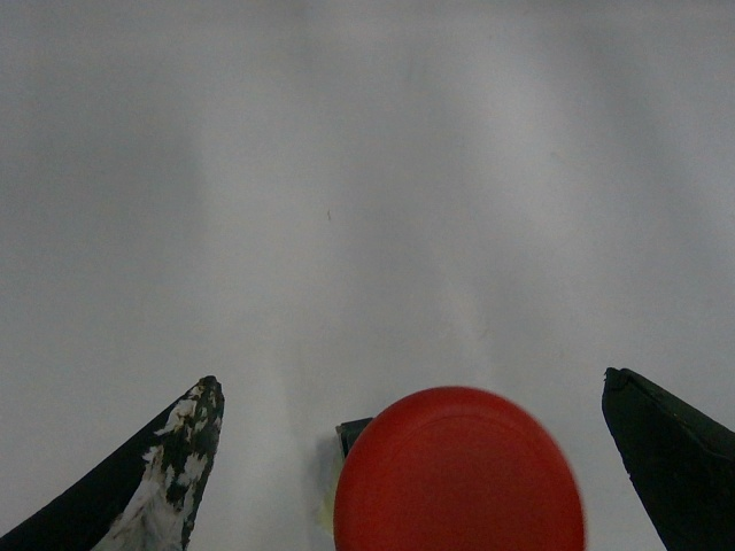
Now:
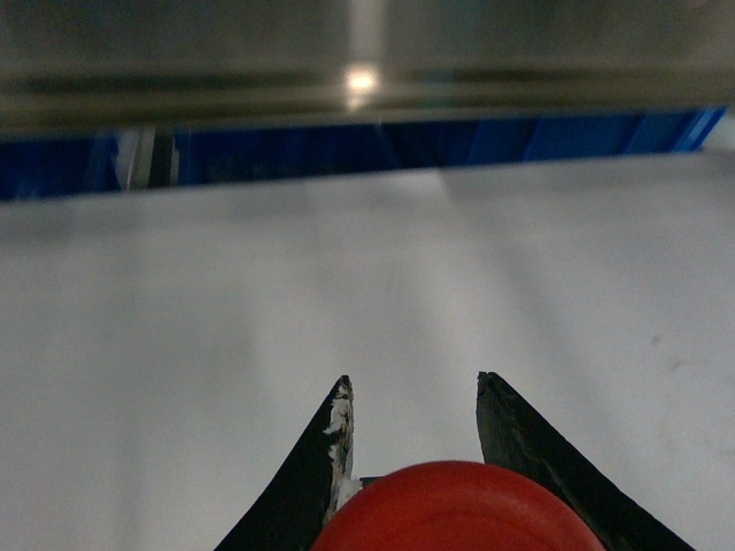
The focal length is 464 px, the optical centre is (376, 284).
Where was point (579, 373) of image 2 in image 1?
[696, 211]
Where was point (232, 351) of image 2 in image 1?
[159, 153]
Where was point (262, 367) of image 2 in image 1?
[206, 179]
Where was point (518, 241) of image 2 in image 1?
[608, 20]
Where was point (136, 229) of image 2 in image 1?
out of view
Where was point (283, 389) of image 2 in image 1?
[238, 212]
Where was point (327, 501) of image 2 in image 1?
on the gripper
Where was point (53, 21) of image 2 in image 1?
out of view
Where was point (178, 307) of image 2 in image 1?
[73, 83]
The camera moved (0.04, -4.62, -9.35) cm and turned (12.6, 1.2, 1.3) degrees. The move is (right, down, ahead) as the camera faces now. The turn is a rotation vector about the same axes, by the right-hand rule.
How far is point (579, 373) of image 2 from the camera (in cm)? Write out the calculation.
In image 1: (696, 211)
Lens distortion: small
Without the rotation = (696, 211) rotated by (-12.6, -1.2, -1.3) degrees = (678, 307)
Disparity in x = 678 - 579 = 99 px
Pixels from centre = 678 - 376 = 302 px
Depth = (focal length * move right - pixels from centre * move ahead) / disparity = (464 * 0.04 - 302 * (-9.35)) / 99 = (18.56 - (-2823.7)) / 99 = 2842.26 / 99 = 28.7 cm
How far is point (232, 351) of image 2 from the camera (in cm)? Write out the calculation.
In image 1: (159, 153)
Lens distortion: small
Without the rotation = (159, 153) rotated by (-12.6, -1.2, -1.3) degrees = (153, 262)
Disparity in y = 262 - 351 = -89 px
Pixels from centre = 262 - 284 = -22 px
Depth = (focal length * move down - pixels from centre * move ahead) / disparity = (464 * (-4.62) - (-22) * (-9.35)) / (-89) = (-2143.68 - 205.7) / (-89) = -2349.38 / (-89) = 26.4 cm
